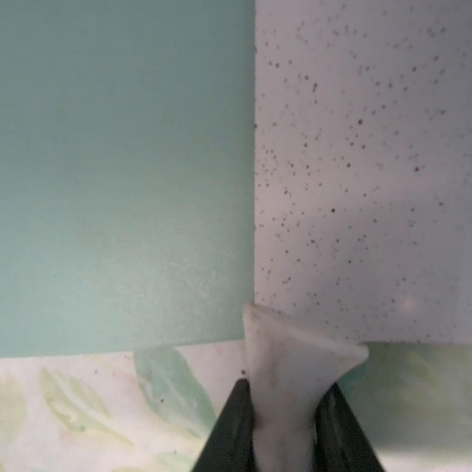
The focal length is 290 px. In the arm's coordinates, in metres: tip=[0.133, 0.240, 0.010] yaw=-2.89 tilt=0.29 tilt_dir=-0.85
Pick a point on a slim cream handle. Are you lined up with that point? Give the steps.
Slim cream handle: at (282, 378)
Spot straight below the gripper: (278, 386)
Offset right in the image: about 0.002 m
Offset up in the image: about 0.013 m
Image right, in the arm's axes = (cos(yaw), sin(yaw)) = (cos(-2.89), sin(-2.89)) = (-0.969, -0.249)
Image up, in the arm's axes = (-sin(yaw), cos(yaw)) = (0.249, -0.969)
Move = offset right * image right + offset up * image up = 0.002 * (-0.969, -0.249) + 0.013 * (0.249, -0.969) = (0.001, -0.013) m
Goal = tip + move = (0.133, 0.240) + (0.001, -0.013) = (0.134, 0.227) m
Distance to move = sqrt(0.001^2 + (-0.013)^2) = 0.013 m
Lined up (within 0.02 m)? 0.013 < 0.02, so yes
